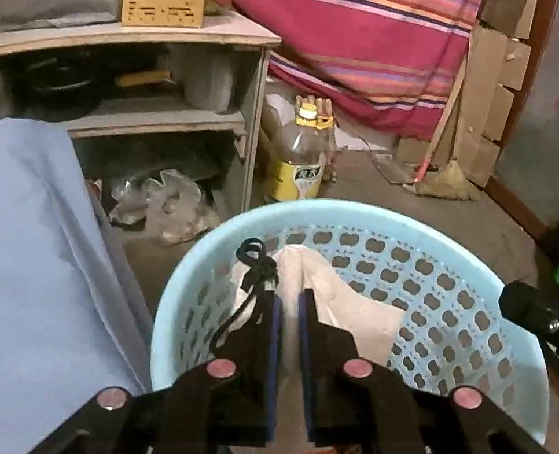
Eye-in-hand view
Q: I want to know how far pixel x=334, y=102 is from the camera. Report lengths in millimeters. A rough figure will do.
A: 1199 mm
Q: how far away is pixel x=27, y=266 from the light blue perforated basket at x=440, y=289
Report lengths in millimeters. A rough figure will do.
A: 320 mm
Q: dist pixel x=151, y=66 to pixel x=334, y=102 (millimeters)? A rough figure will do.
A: 692 mm
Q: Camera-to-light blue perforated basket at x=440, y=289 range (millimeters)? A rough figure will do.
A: 282 mm
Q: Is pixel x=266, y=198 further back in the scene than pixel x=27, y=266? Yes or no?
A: yes
